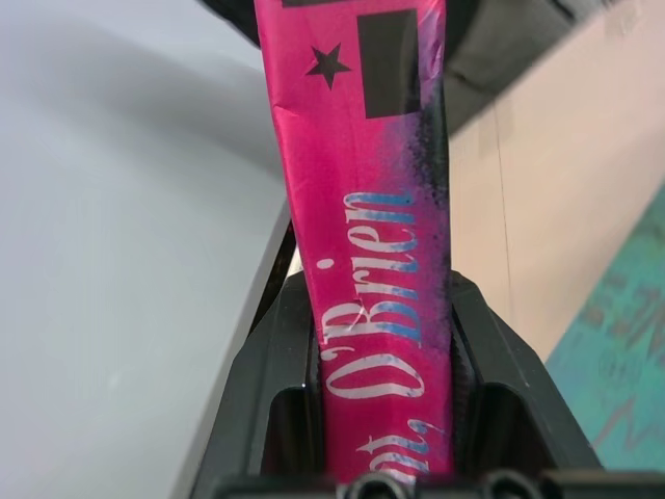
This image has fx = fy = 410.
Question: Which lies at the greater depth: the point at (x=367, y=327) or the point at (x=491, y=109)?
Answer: point at (x=491, y=109)

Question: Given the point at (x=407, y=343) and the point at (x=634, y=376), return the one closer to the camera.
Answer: point at (x=407, y=343)

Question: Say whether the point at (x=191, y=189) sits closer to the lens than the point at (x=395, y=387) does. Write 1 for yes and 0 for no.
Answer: 0

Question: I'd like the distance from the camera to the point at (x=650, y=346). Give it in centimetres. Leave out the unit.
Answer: 23.7

